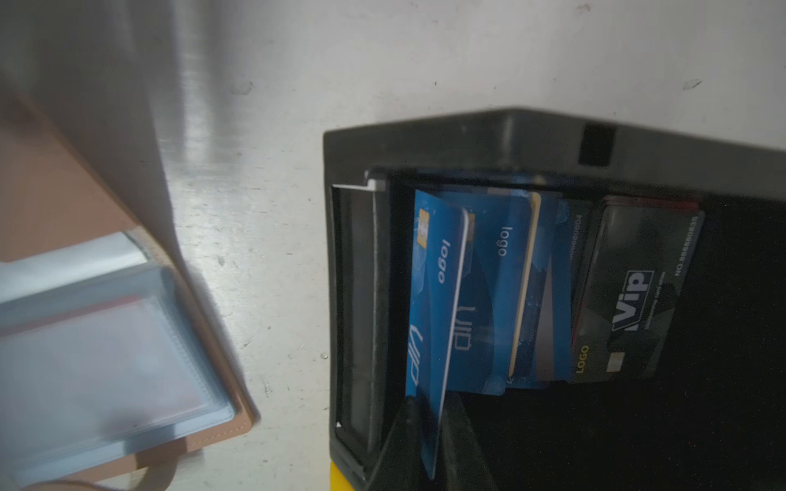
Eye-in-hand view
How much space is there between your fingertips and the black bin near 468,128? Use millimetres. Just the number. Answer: 85
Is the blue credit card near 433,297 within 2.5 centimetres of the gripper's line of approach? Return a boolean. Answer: False
